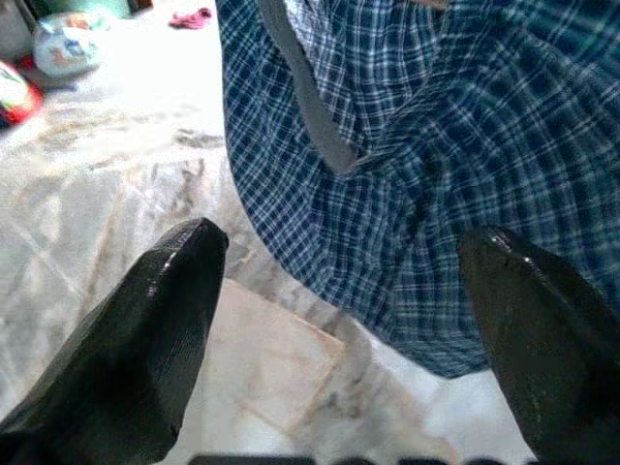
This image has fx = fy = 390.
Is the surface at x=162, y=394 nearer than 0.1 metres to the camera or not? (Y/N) Y
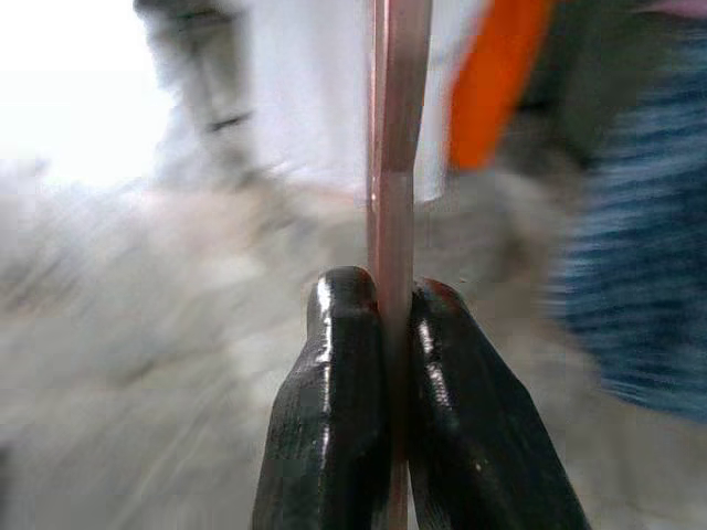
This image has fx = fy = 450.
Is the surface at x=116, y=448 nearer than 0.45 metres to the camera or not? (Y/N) N
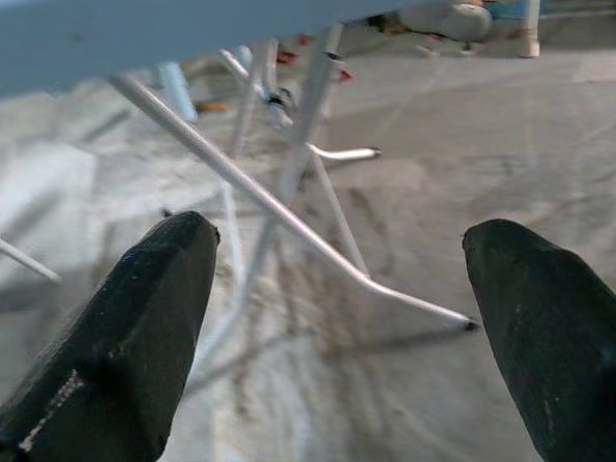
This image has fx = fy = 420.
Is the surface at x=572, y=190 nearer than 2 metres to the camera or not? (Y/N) Y
